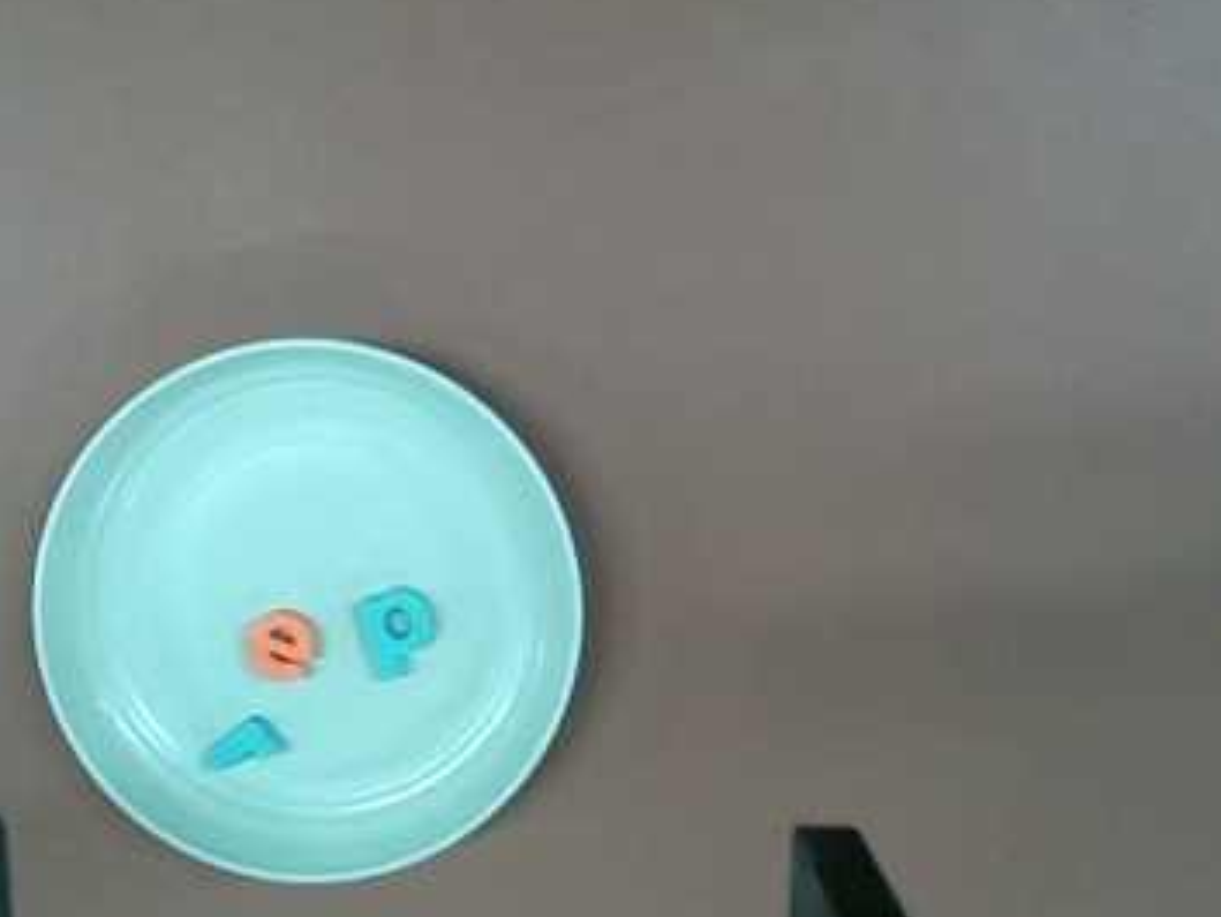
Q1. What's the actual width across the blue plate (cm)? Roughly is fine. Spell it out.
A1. twenty centimetres

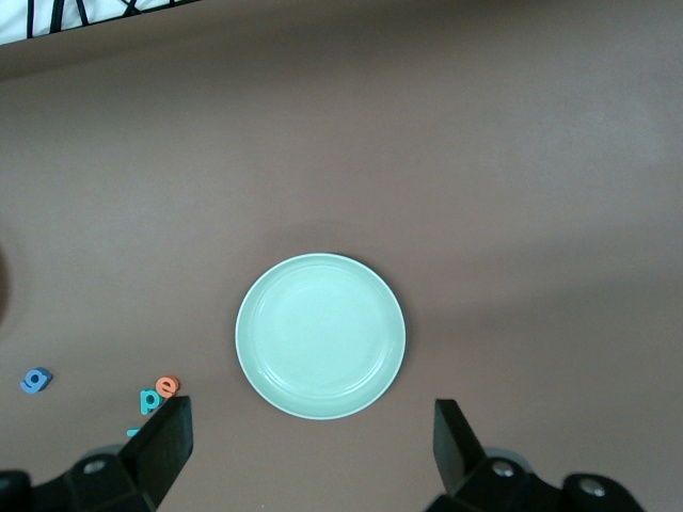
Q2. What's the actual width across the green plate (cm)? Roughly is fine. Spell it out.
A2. twenty centimetres

